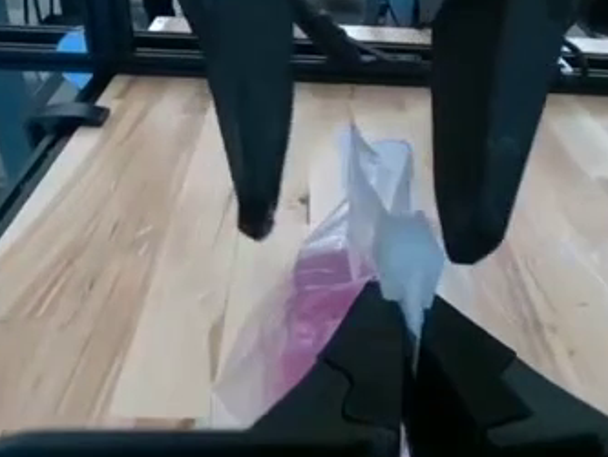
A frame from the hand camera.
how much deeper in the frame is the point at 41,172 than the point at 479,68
Looks like 33.3 centimetres.
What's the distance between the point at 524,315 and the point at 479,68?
Best guess: 25.3 centimetres.
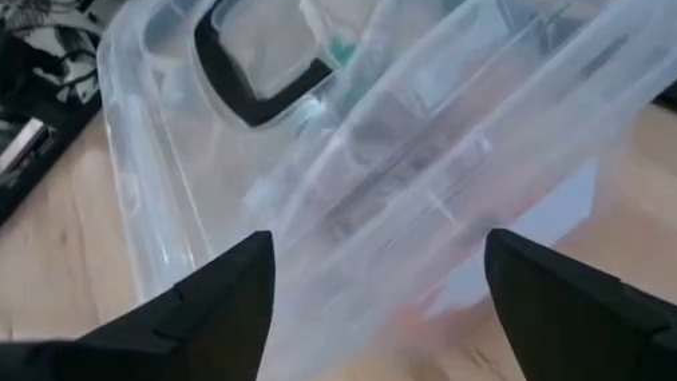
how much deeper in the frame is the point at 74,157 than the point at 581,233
Looks like 35.8 centimetres.
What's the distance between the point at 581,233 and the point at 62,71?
Best guess: 65.7 centimetres.
